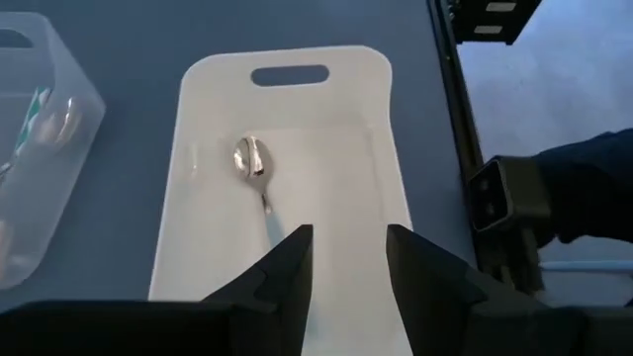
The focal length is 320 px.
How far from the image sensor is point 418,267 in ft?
0.259

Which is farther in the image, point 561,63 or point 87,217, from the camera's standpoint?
point 561,63

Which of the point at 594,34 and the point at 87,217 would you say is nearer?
the point at 87,217

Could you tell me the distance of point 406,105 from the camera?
0.964 ft

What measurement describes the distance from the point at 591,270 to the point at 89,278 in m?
1.296

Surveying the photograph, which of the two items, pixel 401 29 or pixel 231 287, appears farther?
pixel 401 29

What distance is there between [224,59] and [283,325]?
0.652ft

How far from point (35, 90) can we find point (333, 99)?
0.914ft

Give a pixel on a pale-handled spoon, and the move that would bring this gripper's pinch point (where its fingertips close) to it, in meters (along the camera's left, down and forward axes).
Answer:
(252, 160), offset (0.065, -0.036, 0.154)

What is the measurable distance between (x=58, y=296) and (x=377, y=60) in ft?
0.902

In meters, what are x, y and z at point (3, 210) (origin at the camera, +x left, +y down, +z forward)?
(0.198, 0.018, 0.199)

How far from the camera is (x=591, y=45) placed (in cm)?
145.4

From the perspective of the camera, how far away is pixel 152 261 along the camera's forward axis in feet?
0.767

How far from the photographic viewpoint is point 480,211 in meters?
0.227

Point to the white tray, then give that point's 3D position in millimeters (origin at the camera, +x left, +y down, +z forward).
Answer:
[213,119], at (83, -49, 249)

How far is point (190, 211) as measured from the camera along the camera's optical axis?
0.817 ft

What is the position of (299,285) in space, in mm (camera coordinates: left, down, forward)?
(5, 24, 75)

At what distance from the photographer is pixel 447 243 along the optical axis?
237 millimetres

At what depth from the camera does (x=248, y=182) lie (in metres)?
0.257
